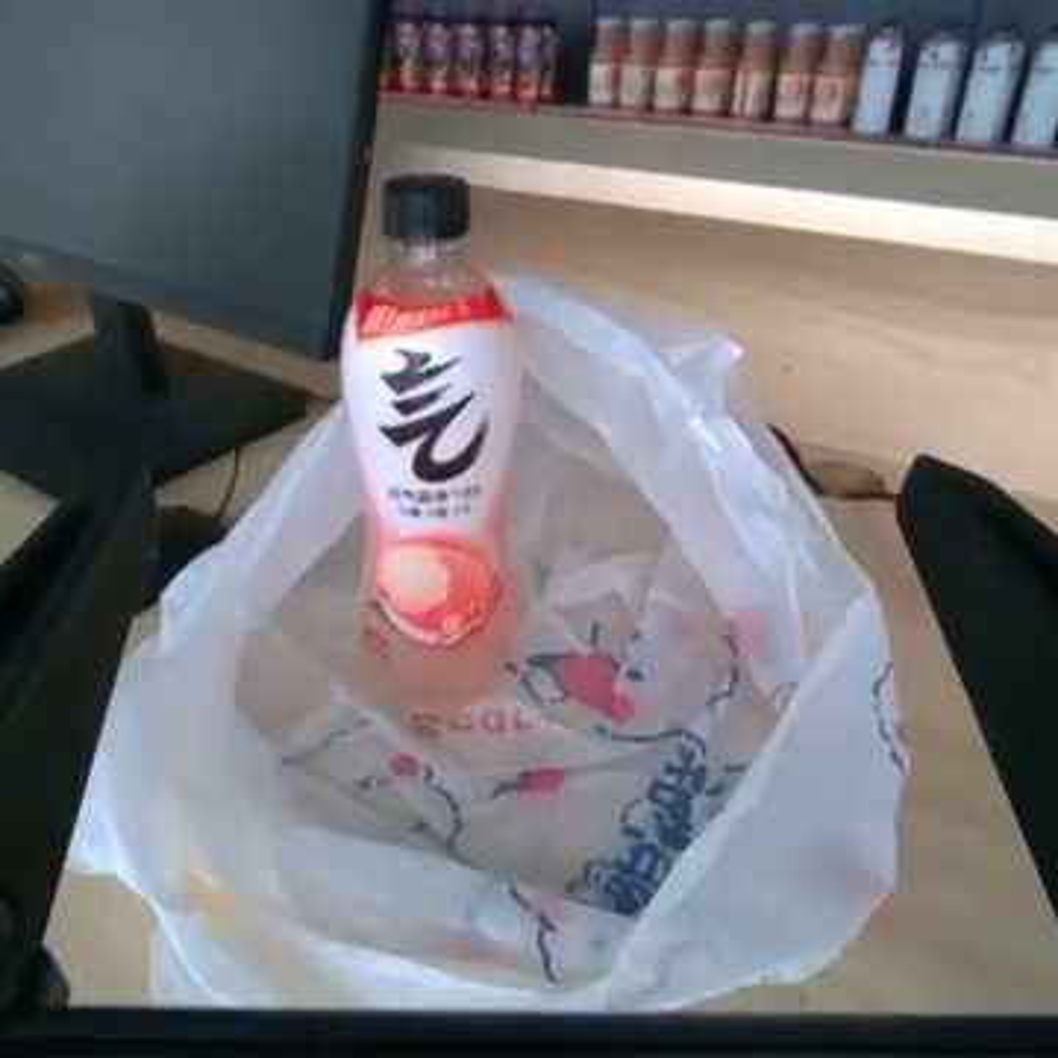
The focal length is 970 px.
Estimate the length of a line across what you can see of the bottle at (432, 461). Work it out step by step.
True span ~ 20.1 cm
Edges: (432, 177), (432, 706)
Span in the image = 706 - 177 = 529 px
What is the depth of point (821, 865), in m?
0.301
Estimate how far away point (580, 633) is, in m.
0.434
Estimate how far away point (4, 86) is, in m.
0.560
